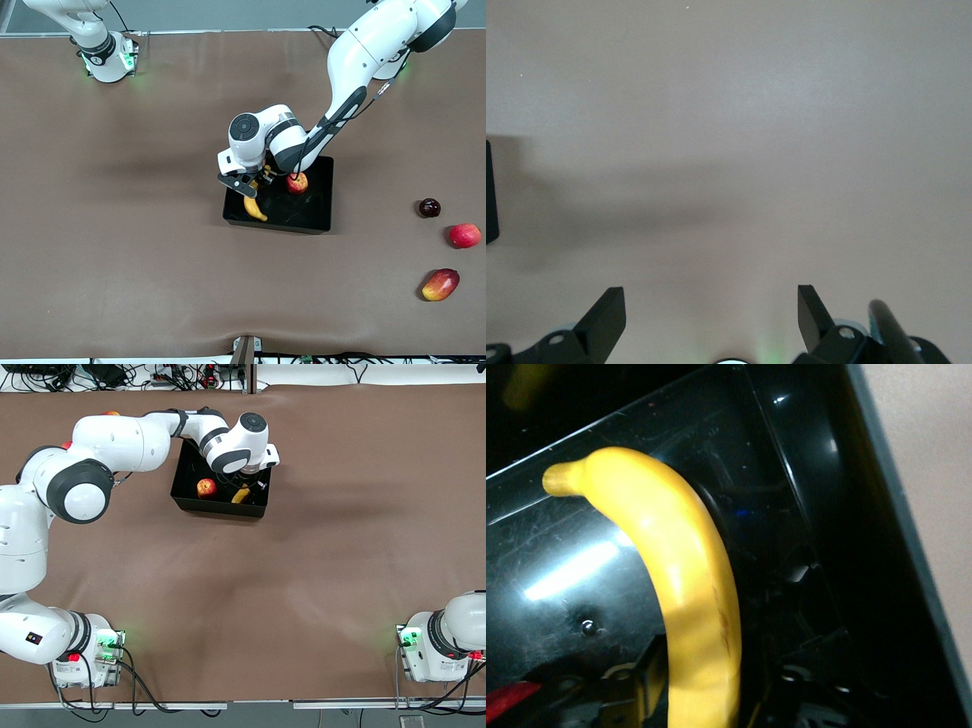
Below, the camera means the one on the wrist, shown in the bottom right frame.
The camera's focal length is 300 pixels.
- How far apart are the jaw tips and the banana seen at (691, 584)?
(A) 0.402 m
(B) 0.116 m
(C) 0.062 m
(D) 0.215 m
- (C) 0.062 m
